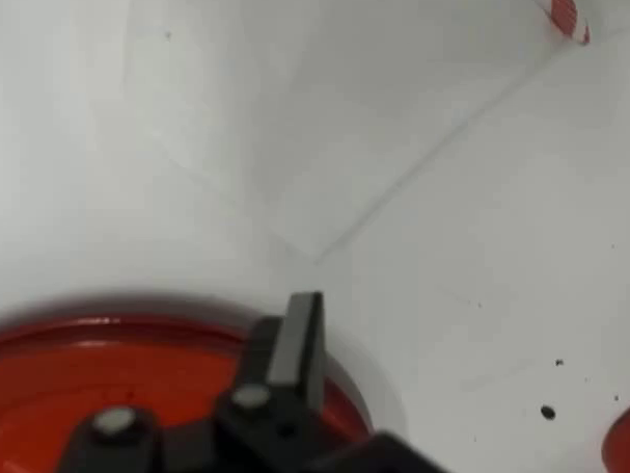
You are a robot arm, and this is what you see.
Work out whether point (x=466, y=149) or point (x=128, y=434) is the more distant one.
Point (x=466, y=149)
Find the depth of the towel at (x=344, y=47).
29.0 centimeters
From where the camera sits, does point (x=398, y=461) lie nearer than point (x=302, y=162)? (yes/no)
Yes
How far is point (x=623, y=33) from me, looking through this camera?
30.0 centimeters
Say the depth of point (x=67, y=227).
32.0 centimeters
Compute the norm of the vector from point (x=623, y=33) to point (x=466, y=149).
7.8 centimeters
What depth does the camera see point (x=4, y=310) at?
33.7 centimeters
